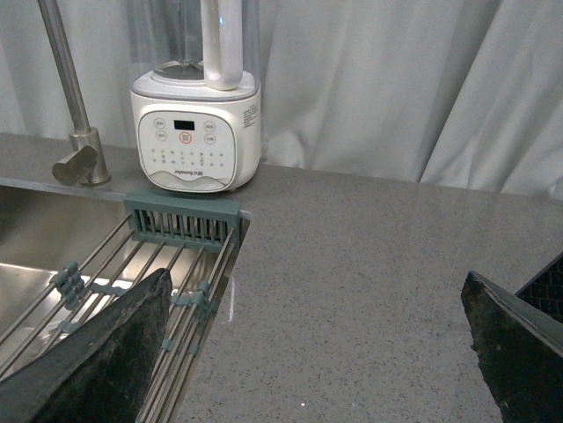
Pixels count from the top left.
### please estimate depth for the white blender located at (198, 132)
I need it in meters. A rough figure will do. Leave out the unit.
0.52

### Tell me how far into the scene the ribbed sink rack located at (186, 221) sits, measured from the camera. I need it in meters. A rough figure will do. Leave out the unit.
0.59

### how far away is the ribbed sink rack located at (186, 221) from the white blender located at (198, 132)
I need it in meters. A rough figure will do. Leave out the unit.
0.16

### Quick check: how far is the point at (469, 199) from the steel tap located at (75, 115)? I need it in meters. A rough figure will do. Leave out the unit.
0.70

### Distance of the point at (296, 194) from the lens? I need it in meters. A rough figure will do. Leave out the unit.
0.62

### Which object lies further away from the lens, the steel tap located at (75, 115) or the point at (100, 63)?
point at (100, 63)

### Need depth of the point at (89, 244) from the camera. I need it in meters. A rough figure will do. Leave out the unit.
0.64

